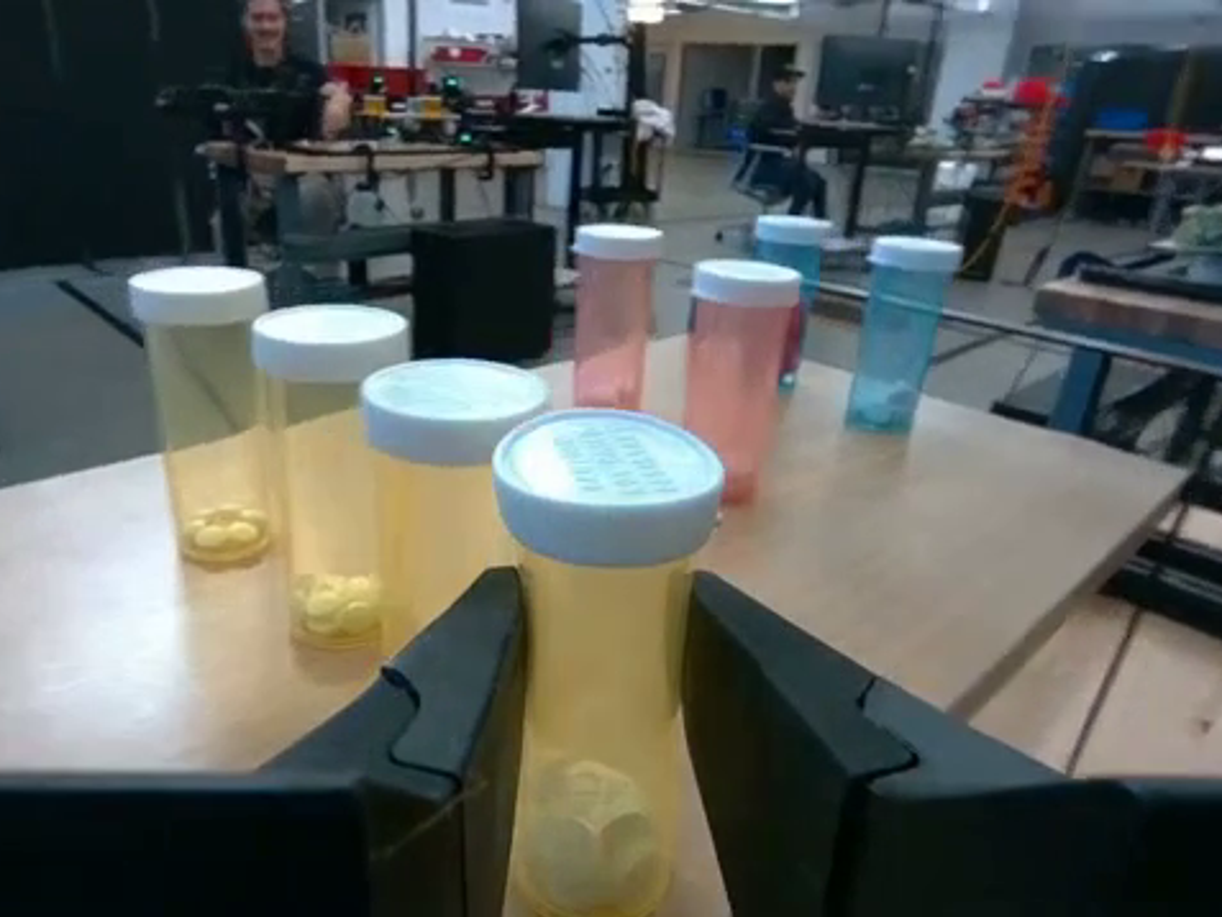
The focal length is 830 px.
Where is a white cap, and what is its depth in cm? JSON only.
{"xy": [611, 477], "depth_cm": 8.9}
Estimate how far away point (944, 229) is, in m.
4.960
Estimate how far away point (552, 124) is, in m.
3.711
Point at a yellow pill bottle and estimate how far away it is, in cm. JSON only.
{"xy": [324, 344], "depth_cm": 13.3}
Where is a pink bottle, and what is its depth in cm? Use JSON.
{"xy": [746, 293], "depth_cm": 20.0}
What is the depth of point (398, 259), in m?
3.753
